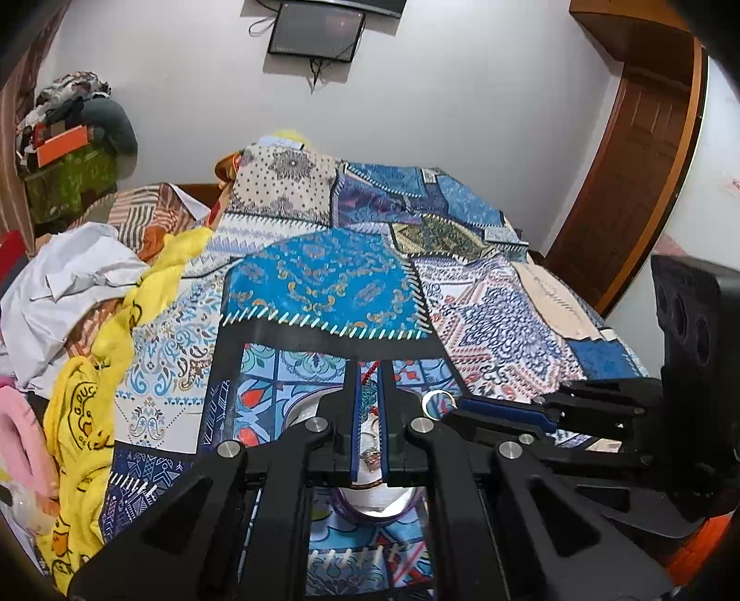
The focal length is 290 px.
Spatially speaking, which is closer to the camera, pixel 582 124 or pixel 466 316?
pixel 466 316

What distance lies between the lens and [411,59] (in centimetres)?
104.6

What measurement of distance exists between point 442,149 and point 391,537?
168.9cm

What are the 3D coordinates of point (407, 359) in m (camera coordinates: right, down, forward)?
(0.035, 0.059, 0.267)

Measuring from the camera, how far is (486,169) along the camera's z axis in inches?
61.69

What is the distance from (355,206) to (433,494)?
65.2cm

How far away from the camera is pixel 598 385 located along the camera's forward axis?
0.126 meters

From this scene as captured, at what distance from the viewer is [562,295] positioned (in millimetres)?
419

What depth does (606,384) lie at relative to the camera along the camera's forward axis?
0.125 metres

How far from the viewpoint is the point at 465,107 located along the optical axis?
1267mm

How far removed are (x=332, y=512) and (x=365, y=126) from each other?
1527mm

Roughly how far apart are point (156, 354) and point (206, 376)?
6.1 cm

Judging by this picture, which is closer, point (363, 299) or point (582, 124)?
point (363, 299)

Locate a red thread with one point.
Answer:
(369, 373)

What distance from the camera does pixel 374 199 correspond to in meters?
0.679

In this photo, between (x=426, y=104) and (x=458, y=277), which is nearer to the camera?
(x=458, y=277)

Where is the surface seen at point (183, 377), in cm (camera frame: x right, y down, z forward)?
(-16.8, 7.1, 20.8)

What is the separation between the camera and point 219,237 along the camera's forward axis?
0.462 meters
